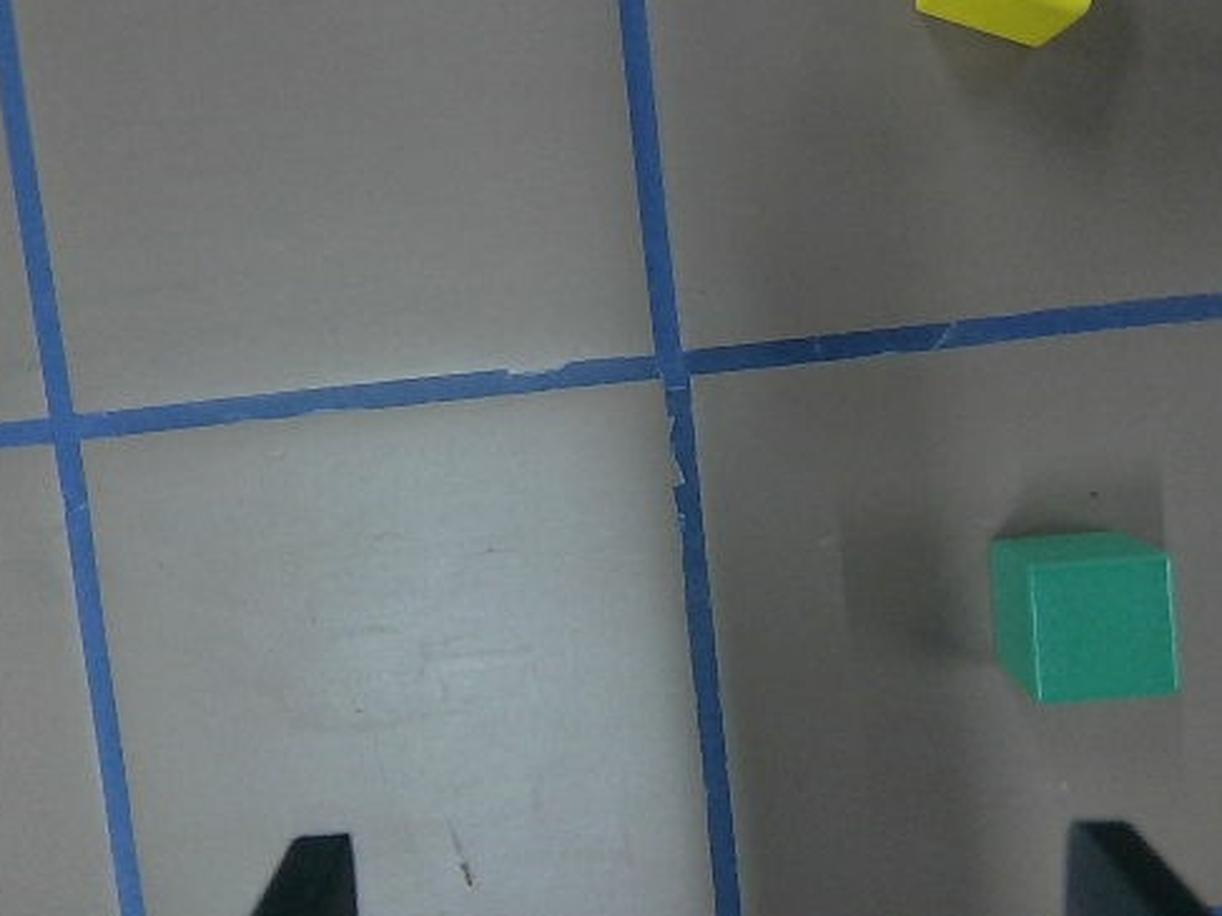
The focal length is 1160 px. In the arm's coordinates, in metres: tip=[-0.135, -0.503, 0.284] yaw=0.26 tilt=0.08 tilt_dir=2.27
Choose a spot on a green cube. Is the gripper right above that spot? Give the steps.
Green cube: pixel (1087, 631)
Where the gripper would land: (676, 552)
Error right in the image ≈ 0.140 m
Error up in the image ≈ -0.022 m
Image right, in the arm's axes = (cos(yaw), sin(yaw)) = (cos(0.26), sin(0.26)) = (0.966, 0.257)
Image up, in the arm's axes = (-sin(yaw), cos(yaw)) = (-0.257, 0.966)
Move = error right · image right + error up · image up = 0.140 · (0.966, 0.257) + (-0.022) · (-0.257, 0.966) = (0.141, 0.015) m
Target = tip + move = (-0.135, -0.503) + (0.141, 0.015) = (0.006, -0.488) m
Distance to move = √(0.141² + 0.015²) = 0.142 m
Lined up (within 0.02 m)? 0.142 ≥ 0.02, so no
